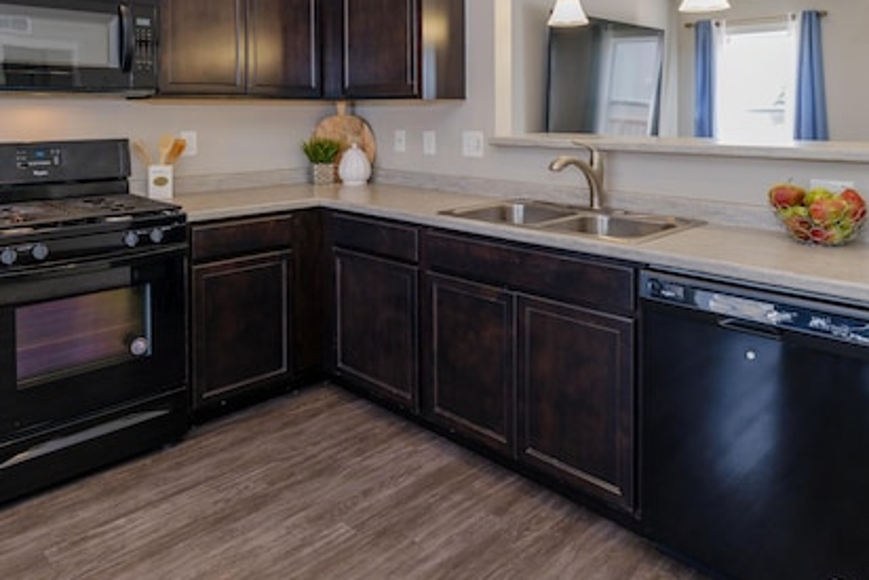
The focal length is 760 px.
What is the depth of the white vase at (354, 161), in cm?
392.0
